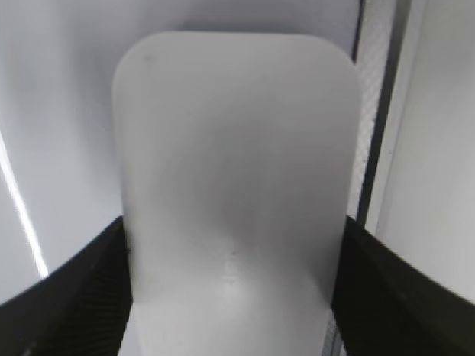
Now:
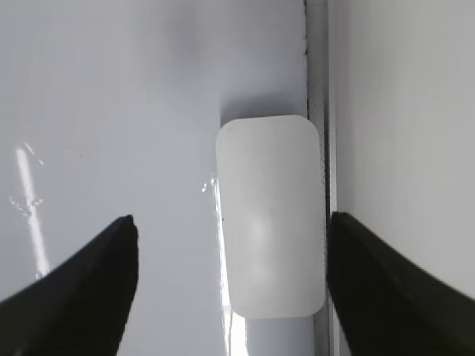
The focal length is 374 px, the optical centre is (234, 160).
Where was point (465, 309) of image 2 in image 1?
on the gripper
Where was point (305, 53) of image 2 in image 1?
out of view
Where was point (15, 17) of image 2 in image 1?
out of view
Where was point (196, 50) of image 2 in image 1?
out of view
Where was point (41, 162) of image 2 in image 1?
out of view
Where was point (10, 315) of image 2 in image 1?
on the gripper
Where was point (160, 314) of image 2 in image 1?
hidden
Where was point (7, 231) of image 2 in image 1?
out of view
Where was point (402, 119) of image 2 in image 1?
out of view
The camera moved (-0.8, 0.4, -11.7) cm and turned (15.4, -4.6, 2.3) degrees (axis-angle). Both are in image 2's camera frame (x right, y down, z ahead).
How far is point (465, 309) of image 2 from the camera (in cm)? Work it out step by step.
Same point in image 1: it moves with the camera, so can't triangulate
Estimated depth ≈ 7.1 cm
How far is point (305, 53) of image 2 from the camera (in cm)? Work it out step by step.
Same point in image 1: out of view, so can't triangulate
Estimated depth ≈ 20.4 cm
